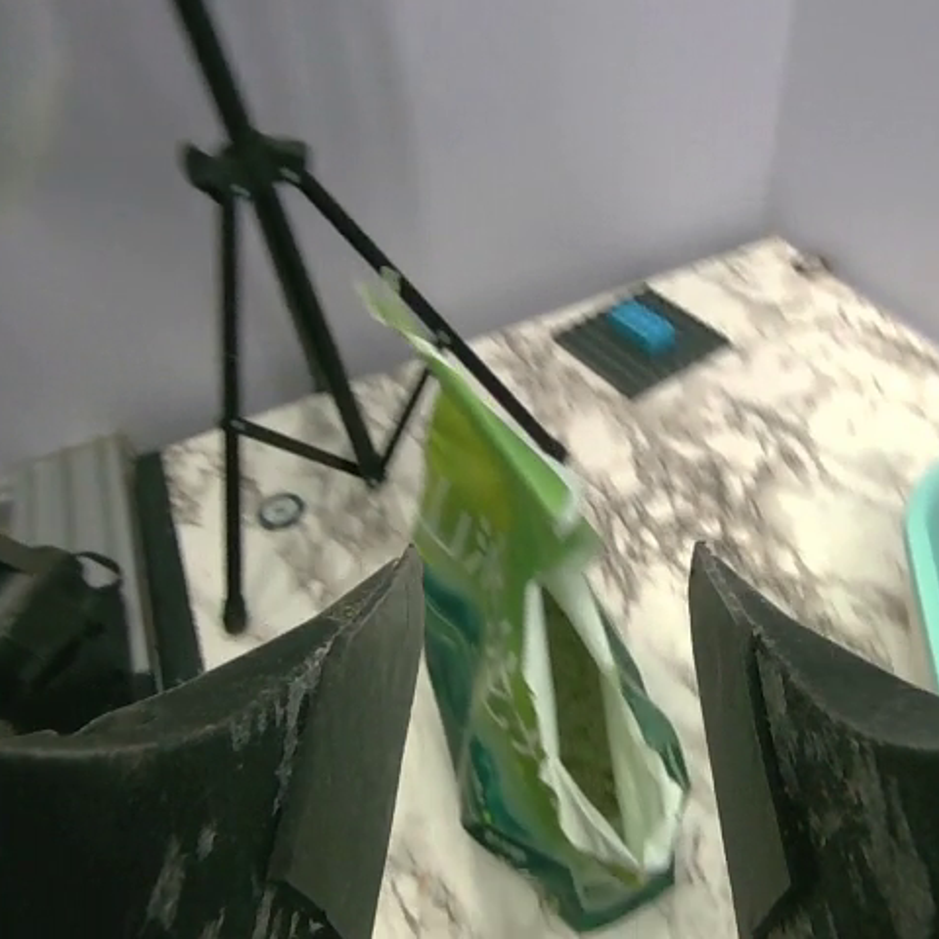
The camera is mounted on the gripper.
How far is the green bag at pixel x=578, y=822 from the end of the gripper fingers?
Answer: 141 millimeters.
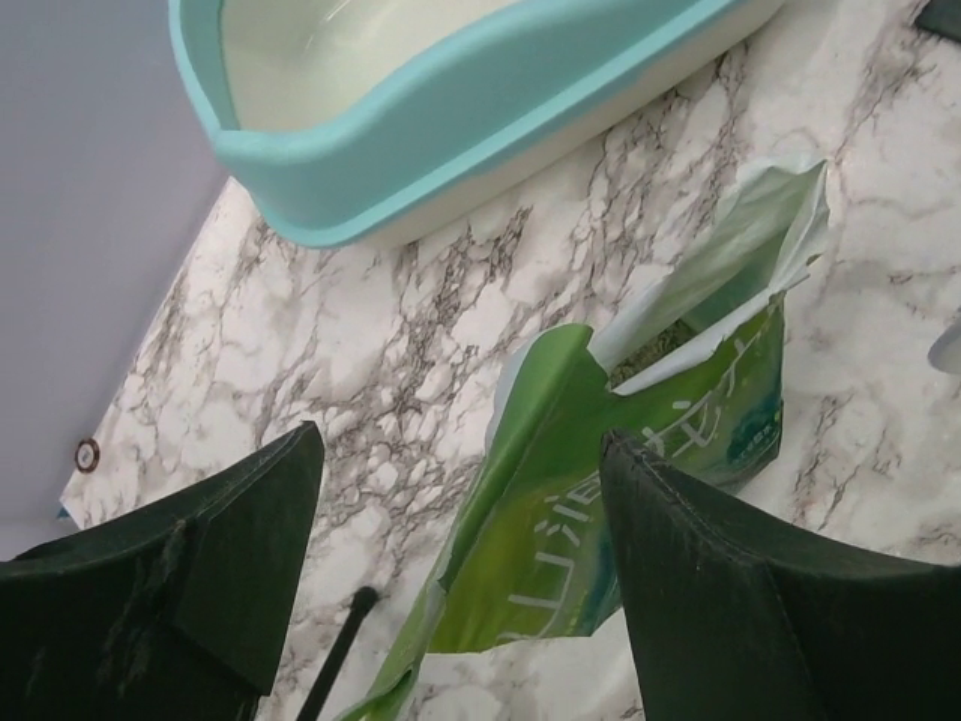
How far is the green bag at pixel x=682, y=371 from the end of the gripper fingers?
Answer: 99 millimeters.
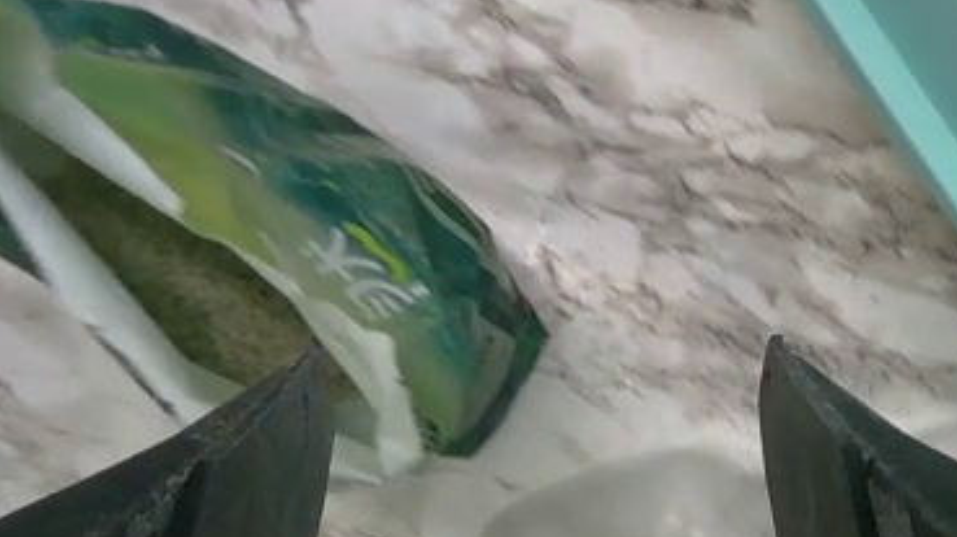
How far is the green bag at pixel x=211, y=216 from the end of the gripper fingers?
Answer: 103 millimeters.
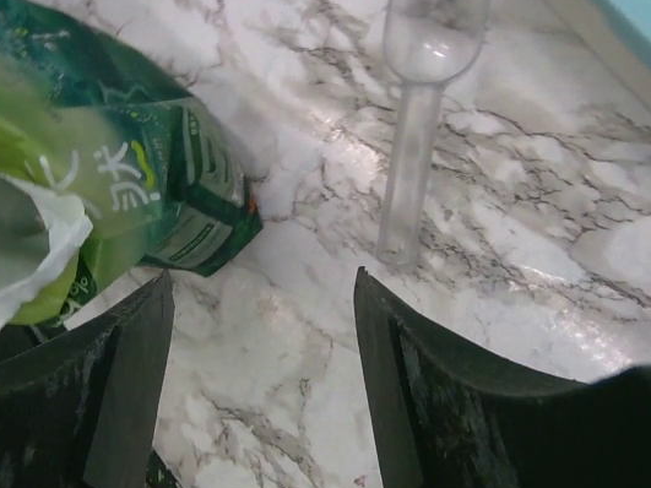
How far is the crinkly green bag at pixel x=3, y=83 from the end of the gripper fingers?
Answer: 165 millimeters.
